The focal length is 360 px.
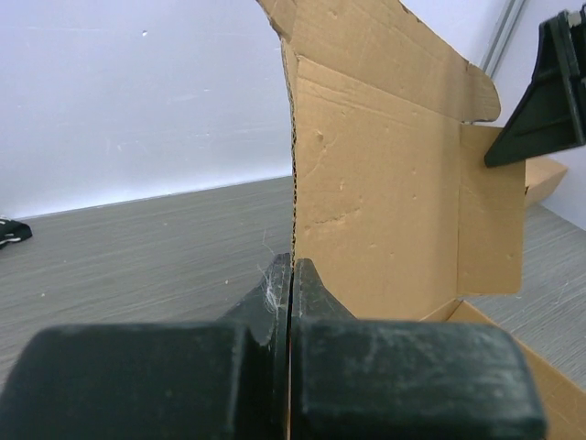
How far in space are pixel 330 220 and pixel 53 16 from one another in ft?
1.409

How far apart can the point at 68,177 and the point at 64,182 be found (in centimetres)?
1.1

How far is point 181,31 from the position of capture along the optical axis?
0.474m

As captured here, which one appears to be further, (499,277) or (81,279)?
(81,279)

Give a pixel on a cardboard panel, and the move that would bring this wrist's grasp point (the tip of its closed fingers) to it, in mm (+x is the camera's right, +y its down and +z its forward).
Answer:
(385, 183), offset (63, -42, 88)

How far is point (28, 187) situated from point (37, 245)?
0.314ft

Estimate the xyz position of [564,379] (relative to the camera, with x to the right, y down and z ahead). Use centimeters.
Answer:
(22.7, 13.1, 29.6)

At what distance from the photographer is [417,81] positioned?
255 mm

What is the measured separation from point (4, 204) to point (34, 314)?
0.691ft

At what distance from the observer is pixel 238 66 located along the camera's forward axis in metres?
0.536

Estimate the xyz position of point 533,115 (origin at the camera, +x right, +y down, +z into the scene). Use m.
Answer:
(0.198, -0.088, 0.292)

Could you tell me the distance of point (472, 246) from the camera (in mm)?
347

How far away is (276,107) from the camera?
60.8 centimetres

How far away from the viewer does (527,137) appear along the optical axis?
300mm

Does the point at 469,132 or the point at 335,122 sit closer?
the point at 335,122

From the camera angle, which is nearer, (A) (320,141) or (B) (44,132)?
(A) (320,141)

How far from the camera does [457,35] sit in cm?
70.5

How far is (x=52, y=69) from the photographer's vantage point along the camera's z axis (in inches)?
16.96
